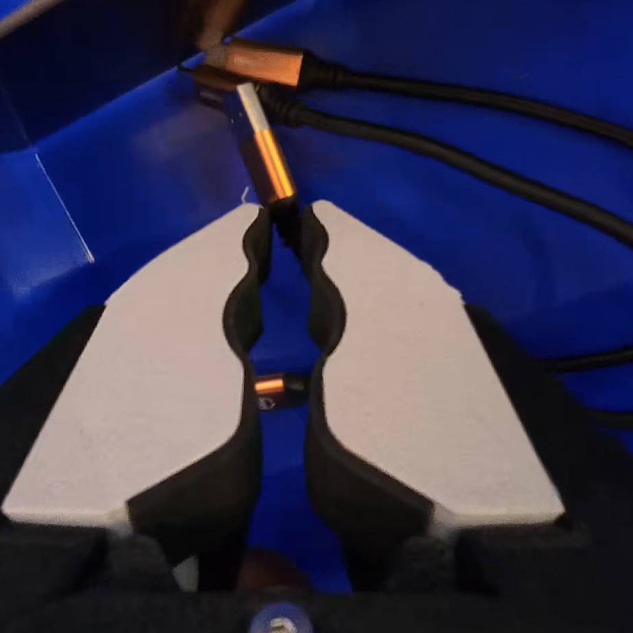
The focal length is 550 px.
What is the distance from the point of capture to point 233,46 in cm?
13.6

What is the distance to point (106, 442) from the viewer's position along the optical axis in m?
0.072

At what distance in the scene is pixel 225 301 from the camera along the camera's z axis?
94 mm

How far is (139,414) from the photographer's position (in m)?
0.075

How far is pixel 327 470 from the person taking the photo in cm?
7.3

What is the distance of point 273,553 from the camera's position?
0.143 metres

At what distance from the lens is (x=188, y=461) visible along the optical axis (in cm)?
7.0

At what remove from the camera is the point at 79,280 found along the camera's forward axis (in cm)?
16.4

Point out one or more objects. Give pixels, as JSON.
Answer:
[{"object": "small orange connector", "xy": [272, 384]}]
